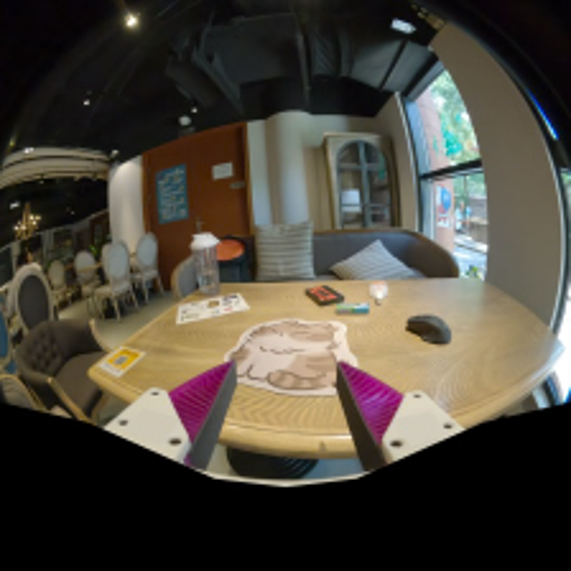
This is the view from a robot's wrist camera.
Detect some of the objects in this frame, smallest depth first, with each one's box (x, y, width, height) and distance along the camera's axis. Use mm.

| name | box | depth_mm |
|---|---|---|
| yellow card | [99, 347, 46, 30] | 363 |
| black computer mouse | [405, 314, 46, 30] | 376 |
| red and black box | [306, 286, 38, 20] | 638 |
| white printed paper | [176, 293, 74, 31] | 643 |
| clear plastic bottle | [191, 232, 28, 64] | 688 |
| striped cushion | [329, 240, 89, 40] | 1395 |
| striped cushion | [255, 222, 61, 58] | 1575 |
| white dining chair | [94, 242, 44, 79] | 2160 |
| glass door cabinet | [324, 133, 76, 96] | 2215 |
| white printed paper | [212, 163, 23, 18] | 2716 |
| white dining chair | [133, 232, 30, 71] | 2717 |

